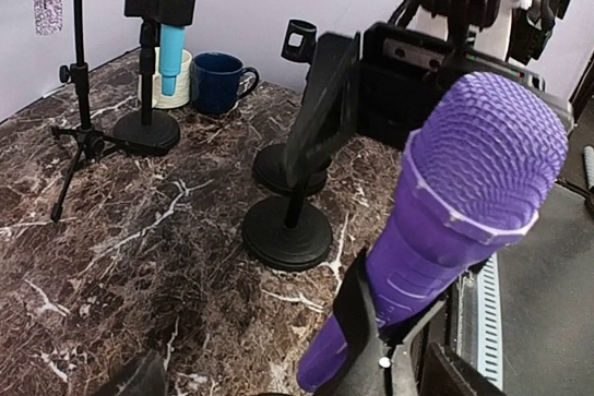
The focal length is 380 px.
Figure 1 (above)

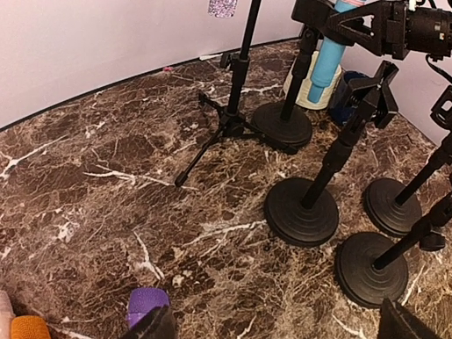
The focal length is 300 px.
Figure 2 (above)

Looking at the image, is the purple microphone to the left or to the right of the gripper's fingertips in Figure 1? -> Right.
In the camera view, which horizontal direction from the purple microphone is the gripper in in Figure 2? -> Right.
